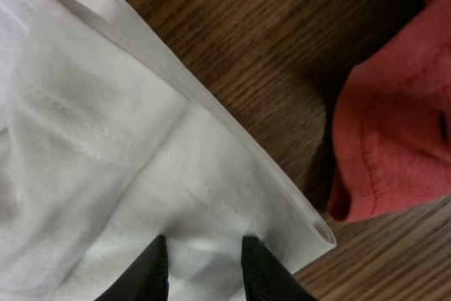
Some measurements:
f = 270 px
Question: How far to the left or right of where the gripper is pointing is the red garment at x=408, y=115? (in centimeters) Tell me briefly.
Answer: Around 5.6 centimeters right.

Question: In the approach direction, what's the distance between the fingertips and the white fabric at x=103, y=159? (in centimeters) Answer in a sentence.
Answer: The white fabric is 0.8 centimeters ahead.

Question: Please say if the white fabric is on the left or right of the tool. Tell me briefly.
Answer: From what I can see, left.

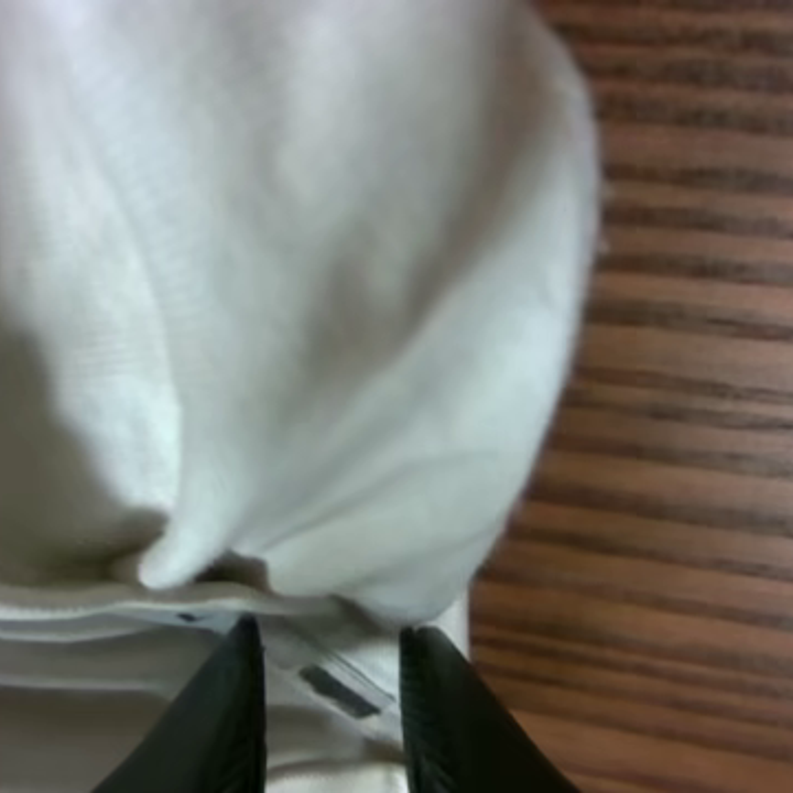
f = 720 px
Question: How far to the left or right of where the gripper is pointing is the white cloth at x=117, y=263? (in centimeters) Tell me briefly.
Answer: Around 2.6 centimeters left.

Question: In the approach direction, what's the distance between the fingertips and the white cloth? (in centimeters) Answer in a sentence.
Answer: The white cloth is 0.9 centimeters ahead.

